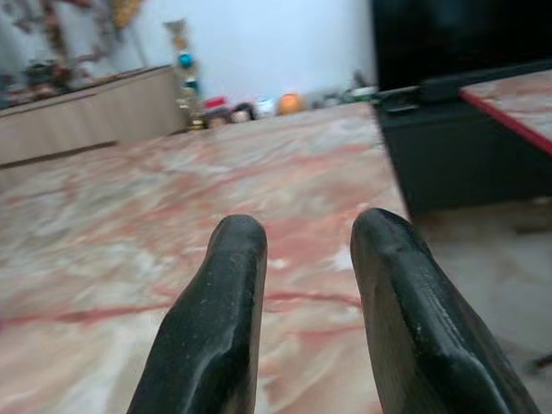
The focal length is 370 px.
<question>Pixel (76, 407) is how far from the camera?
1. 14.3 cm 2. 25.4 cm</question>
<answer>2</answer>
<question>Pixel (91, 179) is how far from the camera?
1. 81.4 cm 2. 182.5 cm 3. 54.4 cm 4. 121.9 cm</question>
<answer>1</answer>
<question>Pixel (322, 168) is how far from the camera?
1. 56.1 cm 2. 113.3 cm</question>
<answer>1</answer>
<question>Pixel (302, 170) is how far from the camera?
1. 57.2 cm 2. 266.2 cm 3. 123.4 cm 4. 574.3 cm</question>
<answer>1</answer>
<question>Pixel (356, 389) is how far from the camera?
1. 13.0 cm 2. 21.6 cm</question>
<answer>2</answer>
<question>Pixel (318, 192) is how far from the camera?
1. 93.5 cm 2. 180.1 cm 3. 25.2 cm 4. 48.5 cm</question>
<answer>4</answer>
